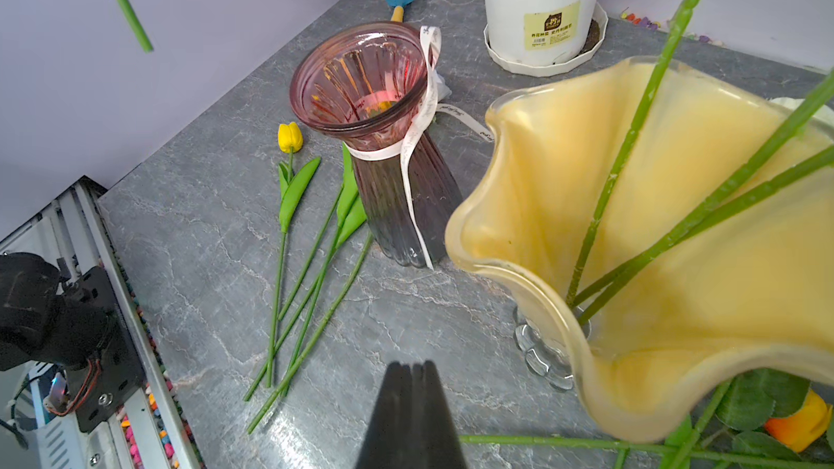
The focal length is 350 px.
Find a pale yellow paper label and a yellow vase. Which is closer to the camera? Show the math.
Pale yellow paper label: at (550, 28), depth ≈ 42.6 cm
Yellow vase: at (773, 293), depth ≈ 13.0 cm
Depths: 13.0 < 42.6
Closer to the camera: yellow vase
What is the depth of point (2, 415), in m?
0.408
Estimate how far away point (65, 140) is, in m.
0.553
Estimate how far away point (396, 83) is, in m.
0.258
